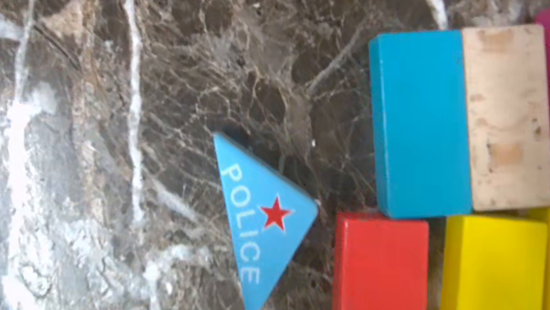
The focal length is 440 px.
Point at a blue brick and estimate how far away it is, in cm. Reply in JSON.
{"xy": [415, 61], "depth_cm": 15.2}
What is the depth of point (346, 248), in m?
0.149
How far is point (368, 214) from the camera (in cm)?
15.7
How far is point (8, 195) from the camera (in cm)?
15.8
